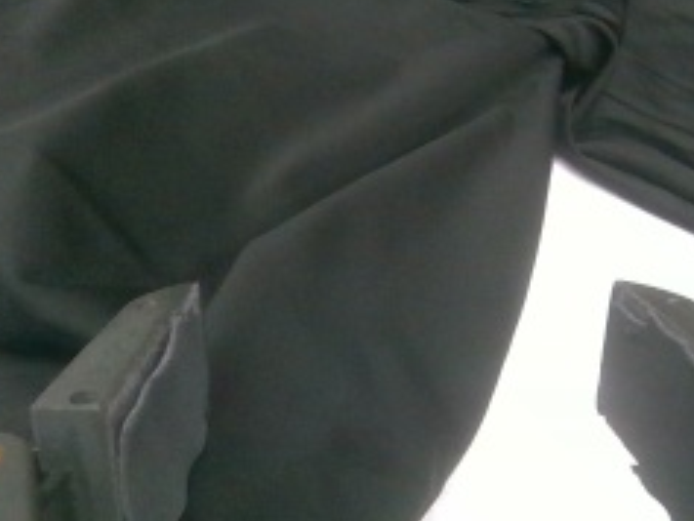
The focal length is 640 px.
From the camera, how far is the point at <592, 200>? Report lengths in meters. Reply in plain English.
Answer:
About 0.216 m from the camera.
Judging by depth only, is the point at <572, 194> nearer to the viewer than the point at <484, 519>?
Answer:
Nope
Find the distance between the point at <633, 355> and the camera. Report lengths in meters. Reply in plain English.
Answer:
0.091 m from the camera.
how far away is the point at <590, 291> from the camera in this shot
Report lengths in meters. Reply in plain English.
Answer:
Somewhere near 0.193 m.
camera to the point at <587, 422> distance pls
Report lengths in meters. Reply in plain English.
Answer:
It's 0.167 m away.
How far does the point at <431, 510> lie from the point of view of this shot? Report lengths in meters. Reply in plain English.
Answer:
0.146 m.
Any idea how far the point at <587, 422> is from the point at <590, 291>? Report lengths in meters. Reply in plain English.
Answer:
Roughly 0.044 m in a straight line.
